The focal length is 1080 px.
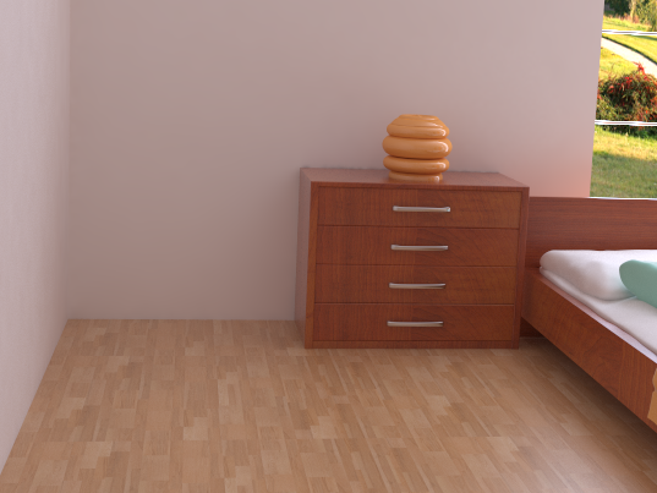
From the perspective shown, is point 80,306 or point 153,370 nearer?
point 153,370

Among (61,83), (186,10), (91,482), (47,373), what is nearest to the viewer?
(91,482)

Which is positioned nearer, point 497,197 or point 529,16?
point 497,197

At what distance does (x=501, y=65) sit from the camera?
14.1ft

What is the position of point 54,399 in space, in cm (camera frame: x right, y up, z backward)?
(-84, -47, -336)

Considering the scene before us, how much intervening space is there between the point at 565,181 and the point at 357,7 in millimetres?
1112

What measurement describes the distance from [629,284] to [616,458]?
0.72 m

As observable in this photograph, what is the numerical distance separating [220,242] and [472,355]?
1.08 metres

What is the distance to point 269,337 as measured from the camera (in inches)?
163

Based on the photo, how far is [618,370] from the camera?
3.26 m

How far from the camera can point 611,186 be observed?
262 inches

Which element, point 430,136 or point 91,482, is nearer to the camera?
point 91,482

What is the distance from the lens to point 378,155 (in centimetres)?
431

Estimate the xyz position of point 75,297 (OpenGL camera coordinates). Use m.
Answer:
(-0.99, -0.20, -4.27)

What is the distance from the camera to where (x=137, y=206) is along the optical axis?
4.23 m

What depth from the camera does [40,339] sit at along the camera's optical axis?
350 centimetres

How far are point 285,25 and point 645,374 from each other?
196 centimetres

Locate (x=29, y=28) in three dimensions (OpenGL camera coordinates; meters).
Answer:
(-0.84, 0.62, -3.07)

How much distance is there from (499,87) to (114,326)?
1.78m

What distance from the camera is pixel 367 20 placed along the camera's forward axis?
4202mm

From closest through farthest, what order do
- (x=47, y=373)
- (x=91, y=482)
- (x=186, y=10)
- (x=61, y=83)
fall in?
(x=91, y=482) → (x=47, y=373) → (x=61, y=83) → (x=186, y=10)

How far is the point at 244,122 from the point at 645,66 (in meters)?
3.28

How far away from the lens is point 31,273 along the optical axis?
3.24 metres
